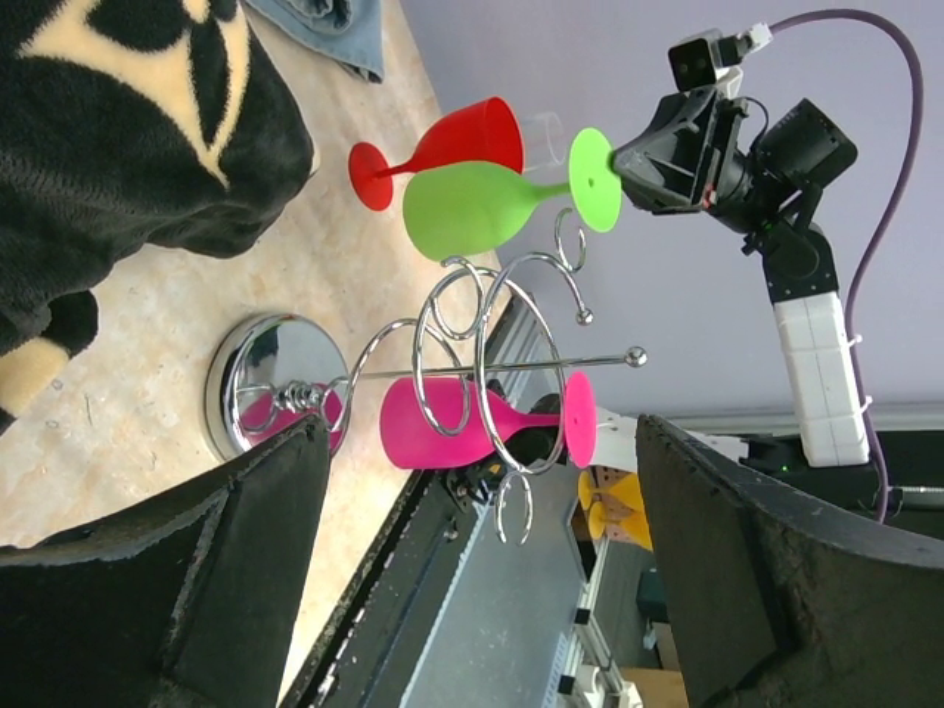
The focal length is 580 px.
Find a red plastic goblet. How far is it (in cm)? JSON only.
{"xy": [480, 132], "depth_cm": 53.4}
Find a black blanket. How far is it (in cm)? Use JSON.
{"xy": [152, 129], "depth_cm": 22.7}
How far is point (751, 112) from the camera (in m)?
0.708
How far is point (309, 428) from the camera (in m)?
0.134
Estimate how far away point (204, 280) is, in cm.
44.3
